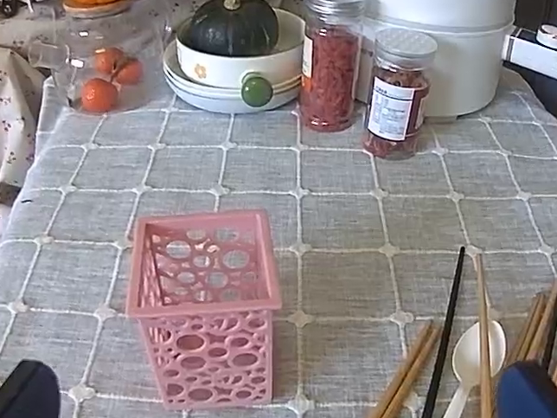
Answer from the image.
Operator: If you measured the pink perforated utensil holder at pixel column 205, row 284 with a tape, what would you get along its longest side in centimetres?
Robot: approximately 11.7 centimeters
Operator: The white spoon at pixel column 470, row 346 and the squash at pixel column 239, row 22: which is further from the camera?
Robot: the squash
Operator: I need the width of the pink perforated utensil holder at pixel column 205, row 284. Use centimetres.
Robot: approximately 7.3 centimeters
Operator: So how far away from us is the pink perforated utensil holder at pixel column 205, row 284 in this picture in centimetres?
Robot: approximately 31.8 centimeters
